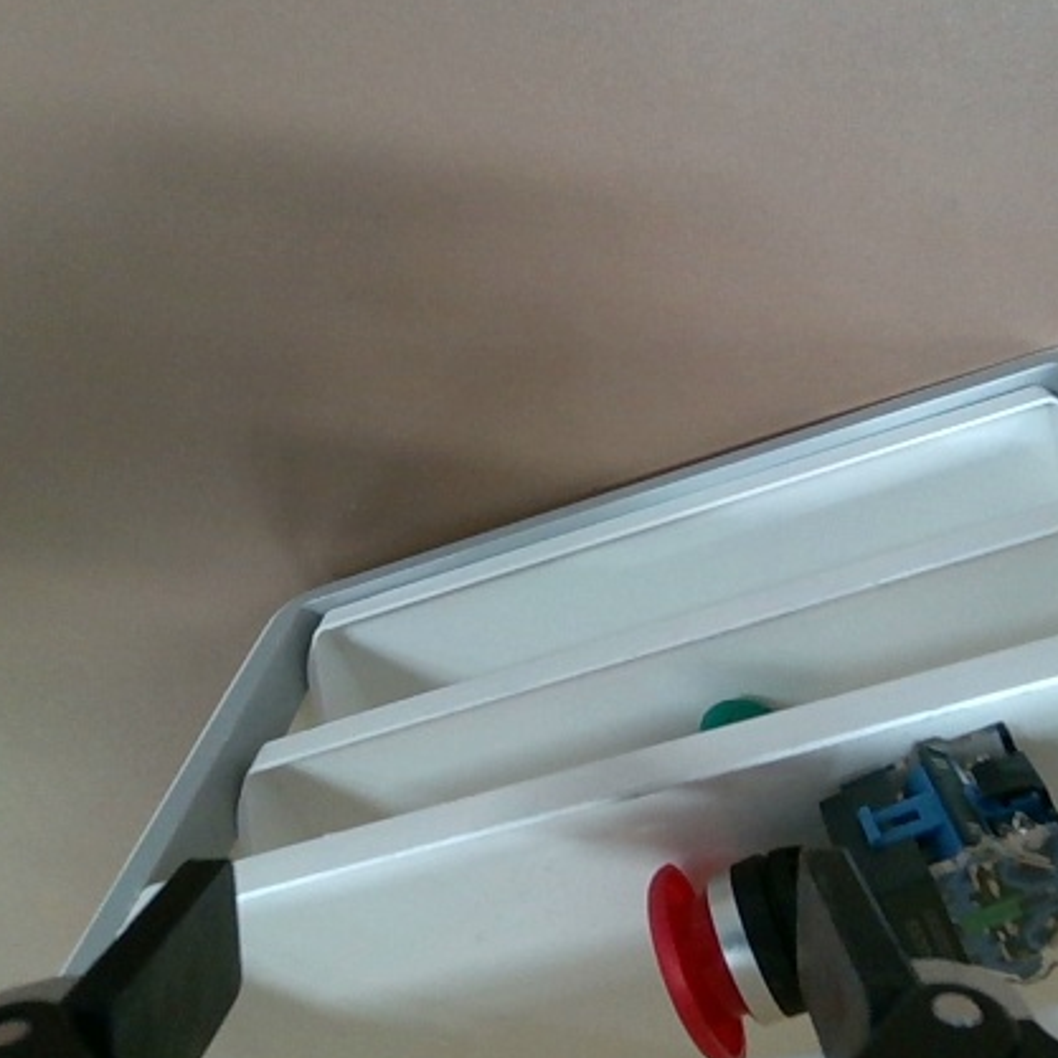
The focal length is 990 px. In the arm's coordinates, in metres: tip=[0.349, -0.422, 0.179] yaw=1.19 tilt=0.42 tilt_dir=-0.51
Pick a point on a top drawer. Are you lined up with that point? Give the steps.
Top drawer: pixel (529, 863)
Going straight down, the gripper lands at: (578, 430)
Gap right in the picture: about -0.002 m
Gap up in the picture: about -0.025 m
Picture right, in the arm's axes = (cos(yaw), sin(yaw)) = (cos(1.19), sin(1.19)) = (0.372, 0.928)
Picture up, in the arm's axes = (-sin(yaw), cos(yaw)) = (-0.928, 0.372)
Move = gap right * picture right + gap up * picture up = -0.002 * (0.372, 0.928) + (-0.025) * (-0.928, 0.372) = (0.022, -0.011) m
New position = tip + move = (0.349, -0.422) + (0.022, -0.011) = (0.371, -0.433) m
Distance to move = sqrt(0.022^2 + (-0.011)^2) = 0.025 m
Lined up (within 0.02 m)? 0.025 >= 0.02, so no
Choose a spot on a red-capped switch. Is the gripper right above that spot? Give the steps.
Red-capped switch: pixel (709, 967)
Going straight down, the gripper lands at: (578, 430)
Gap right in the picture: about 0.032 m
Gap up in the picture: about -0.021 m
Picture right, in the arm's axes = (cos(yaw), sin(yaw)) = (cos(1.19), sin(1.19)) = (0.372, 0.928)
Picture up, in the arm's axes = (-sin(yaw), cos(yaw)) = (-0.928, 0.372)
Move = gap right * picture right + gap up * picture up = 0.032 * (0.372, 0.928) + (-0.021) * (-0.928, 0.372) = (0.031, 0.022) m
New position = tip + move = (0.349, -0.422) + (0.031, 0.022) = (0.380, -0.400) m
Distance to move = sqrt(0.031^2 + 0.022^2) = 0.038 m
Lined up (within 0.02 m)? 0.038 >= 0.02, so no
